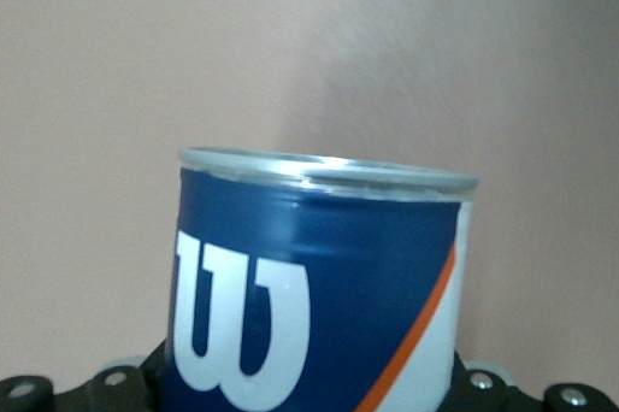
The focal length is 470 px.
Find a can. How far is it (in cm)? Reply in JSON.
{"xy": [318, 271], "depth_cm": 8.7}
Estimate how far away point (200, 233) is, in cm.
9.5
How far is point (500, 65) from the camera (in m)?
0.214
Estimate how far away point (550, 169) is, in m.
0.209
